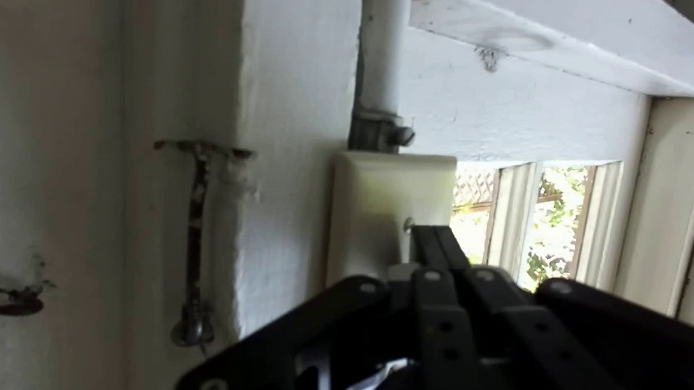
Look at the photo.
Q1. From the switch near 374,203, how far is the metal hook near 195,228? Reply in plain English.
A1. It's about 2.3 inches.

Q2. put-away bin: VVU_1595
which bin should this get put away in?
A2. it should go in bin VVU_1595.

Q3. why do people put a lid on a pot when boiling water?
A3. the lid keeps heat in, so the water boils faster.

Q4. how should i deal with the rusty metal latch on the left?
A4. move it gently, since it's rusty and might be stiff or have rough edges.

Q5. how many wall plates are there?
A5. just one

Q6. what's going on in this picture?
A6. a black gripper is up against a cream-colored wall plate on white painted woodwork, with a rusty latch to the left and bright windows to the right.

